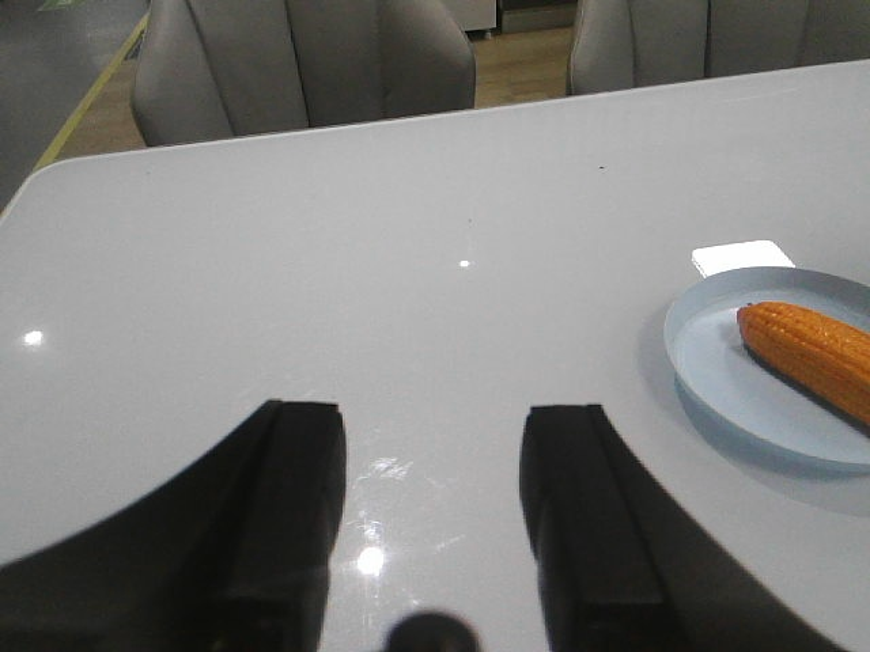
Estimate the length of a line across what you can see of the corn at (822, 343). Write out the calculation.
Actual size ≈ 4.9 cm
Endpoints: (795, 385), (837, 321)
Apparent size = sqrt((837 - 795)^2 + (385 - 321)^2) = 77 px
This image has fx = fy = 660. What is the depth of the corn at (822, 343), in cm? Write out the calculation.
Distance = focal length * actual size / apparent size = 660 * 4.9 / 77 = 42.0 cm
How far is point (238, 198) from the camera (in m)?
0.70
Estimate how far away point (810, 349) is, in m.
0.43
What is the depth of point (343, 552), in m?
0.38
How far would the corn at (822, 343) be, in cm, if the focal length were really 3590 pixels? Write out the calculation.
Distance = focal length * actual size / apparent size = 3590 * 4.9 / 77 = 228.5 cm
